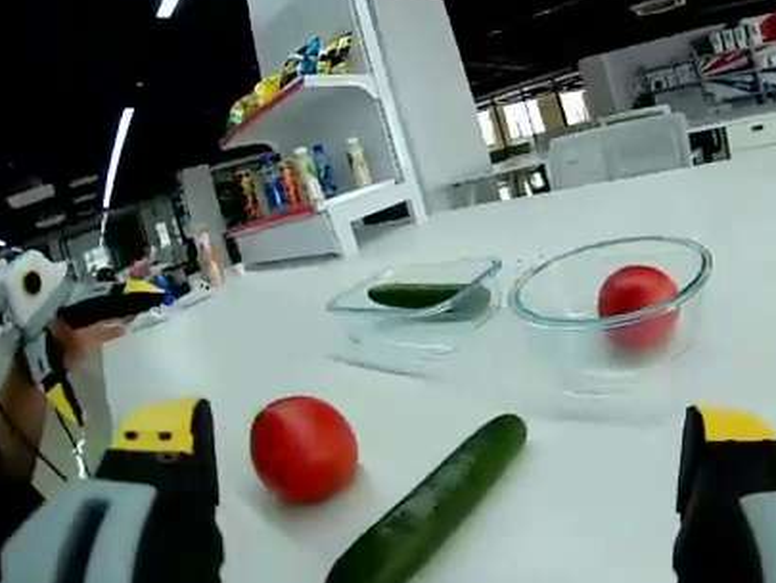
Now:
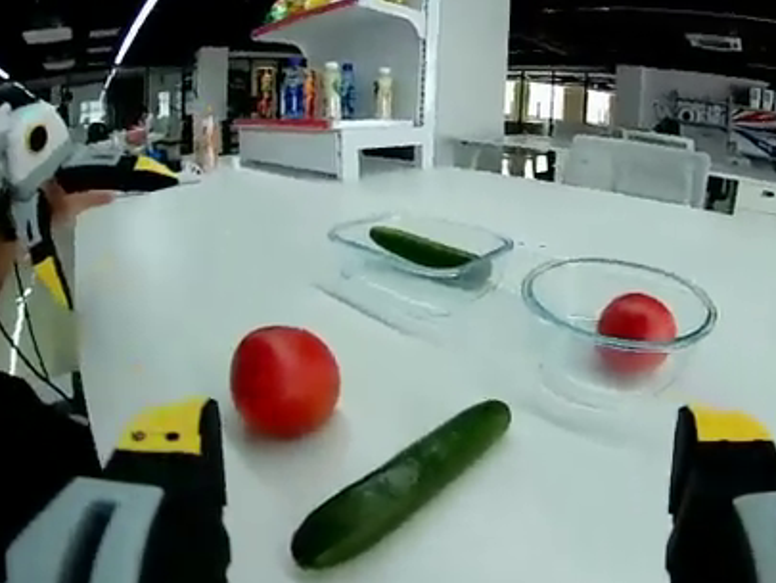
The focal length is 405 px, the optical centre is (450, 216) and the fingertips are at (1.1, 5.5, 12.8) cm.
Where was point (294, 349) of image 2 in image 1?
[306, 417]
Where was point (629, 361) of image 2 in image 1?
[637, 336]
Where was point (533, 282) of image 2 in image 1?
[520, 292]
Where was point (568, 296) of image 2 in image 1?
[557, 293]
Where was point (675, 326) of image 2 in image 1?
[674, 284]
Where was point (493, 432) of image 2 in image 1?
[512, 446]
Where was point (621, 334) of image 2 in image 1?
[618, 311]
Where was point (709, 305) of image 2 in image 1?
[702, 251]
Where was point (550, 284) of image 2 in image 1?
[538, 288]
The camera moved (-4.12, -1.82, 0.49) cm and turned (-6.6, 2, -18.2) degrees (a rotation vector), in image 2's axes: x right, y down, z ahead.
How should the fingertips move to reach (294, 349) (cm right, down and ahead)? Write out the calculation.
In image 1: (306, 417)
Lens distortion: too large to triangulate
Estimated depth ≈ 22.3 cm
Right of the camera ≈ -9.5 cm
Down from the camera ≈ 8.1 cm
Offset = (right, down, depth) − fingertips = (-9.5, 8.1, 22.3) − (1.1, 5.5, 12.8) = (-10.6, 2.6, 9.5) cm
Is that point where the fingertips would close? no
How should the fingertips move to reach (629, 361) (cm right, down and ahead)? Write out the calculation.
In image 1: (637, 336)
Lens distortion: too large to triangulate
Estimated depth ≈ 27.2 cm
Right of the camera ≈ 13.6 cm
Down from the camera ≈ 11.0 cm
Offset = (right, down, depth) − fingertips = (13.6, 11.0, 27.2) − (1.1, 5.5, 12.8) = (12.5, 5.5, 14.4) cm
Is that point where the fingertips would close? no
